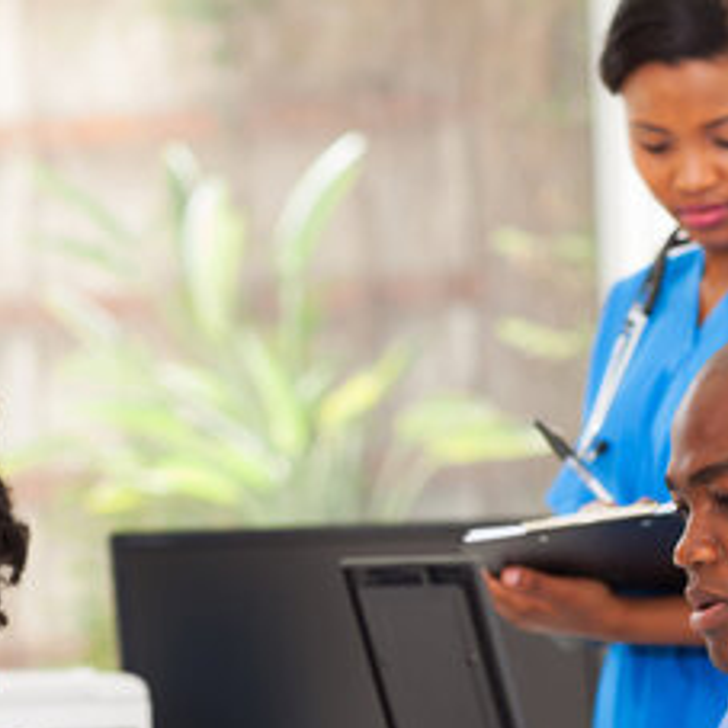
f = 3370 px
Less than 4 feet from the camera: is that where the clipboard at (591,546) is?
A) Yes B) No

B

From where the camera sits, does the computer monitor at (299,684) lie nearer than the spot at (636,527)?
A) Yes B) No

B

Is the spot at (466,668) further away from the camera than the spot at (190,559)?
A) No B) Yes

A

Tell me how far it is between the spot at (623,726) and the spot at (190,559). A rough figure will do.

2 feet

